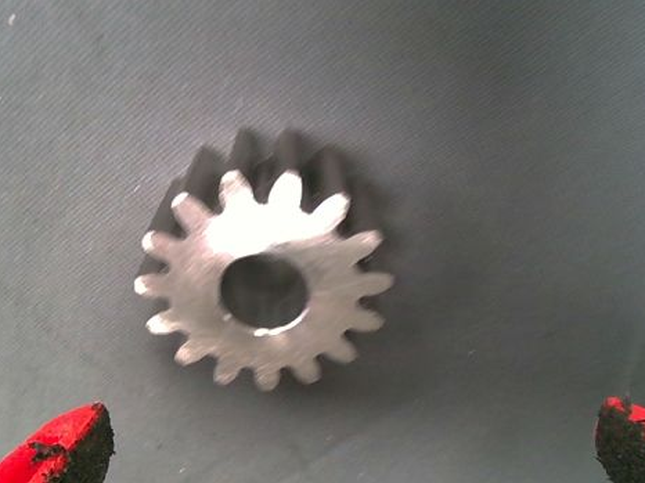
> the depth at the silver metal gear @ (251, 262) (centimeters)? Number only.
9.9
